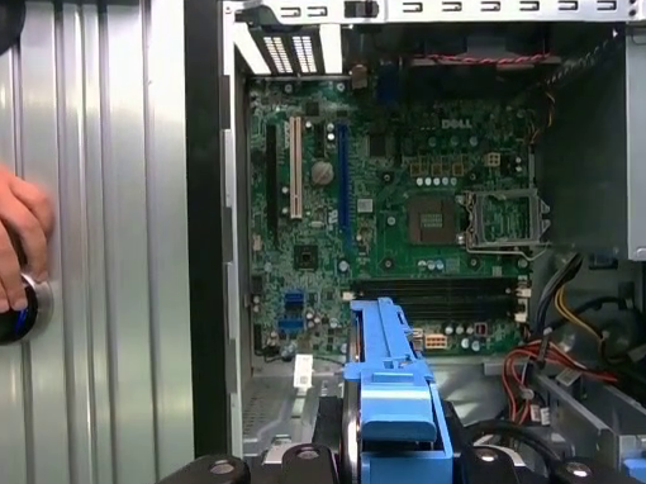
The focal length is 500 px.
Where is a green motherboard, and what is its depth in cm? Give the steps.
Pixel: (404, 203)
Opposite edges: (251, 217), (537, 217)
Size in the image = 537 - 251 = 286 px
True size ≈ 24.3 cm
Distance = focal length * true size / size in the image = 500 * 24.3 / 286 = 42.5 cm
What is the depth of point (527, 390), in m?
0.408
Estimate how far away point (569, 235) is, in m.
0.378
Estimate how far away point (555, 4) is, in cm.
27.9
